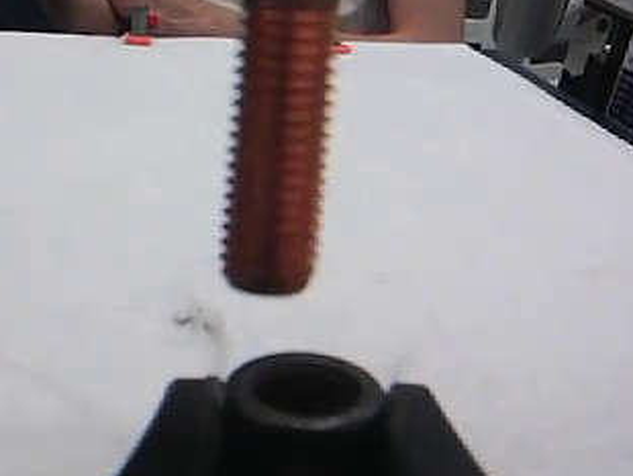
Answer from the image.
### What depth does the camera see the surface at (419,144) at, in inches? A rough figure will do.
22

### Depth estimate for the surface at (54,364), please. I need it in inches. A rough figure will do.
13

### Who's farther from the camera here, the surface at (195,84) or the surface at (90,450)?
surface at (195,84)

